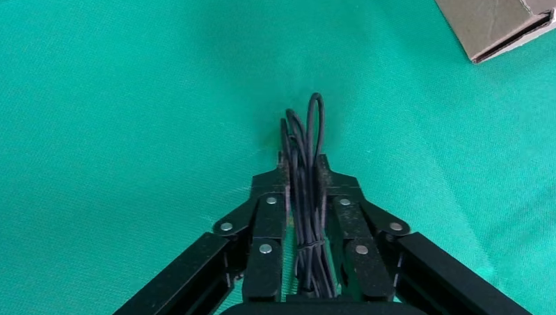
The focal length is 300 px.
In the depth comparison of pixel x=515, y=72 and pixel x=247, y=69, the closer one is pixel x=247, y=69.
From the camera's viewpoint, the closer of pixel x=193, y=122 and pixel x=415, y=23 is pixel x=193, y=122.
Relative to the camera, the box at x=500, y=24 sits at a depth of 16.2 cm.
